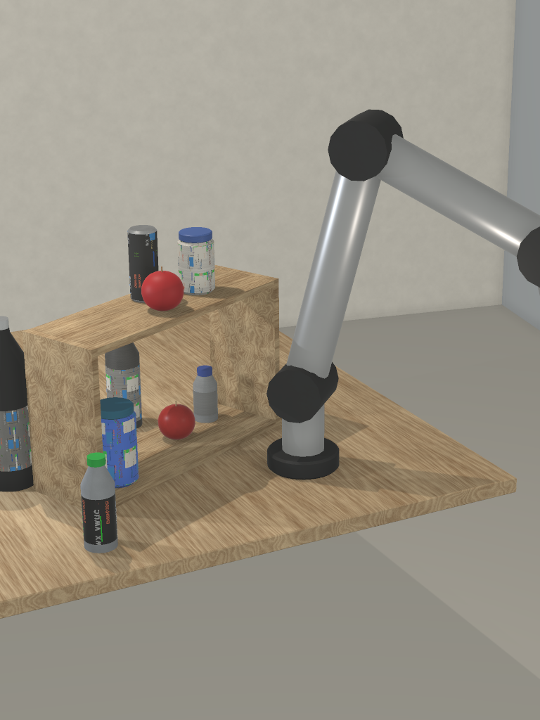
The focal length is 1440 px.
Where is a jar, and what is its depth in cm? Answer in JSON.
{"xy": [119, 440], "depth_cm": 251.4}
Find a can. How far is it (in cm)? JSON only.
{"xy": [141, 257], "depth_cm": 258.4}
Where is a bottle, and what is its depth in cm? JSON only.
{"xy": [98, 506], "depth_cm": 232.0}
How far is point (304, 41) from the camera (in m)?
5.822
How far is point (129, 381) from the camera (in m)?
2.801
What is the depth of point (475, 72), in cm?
607.2
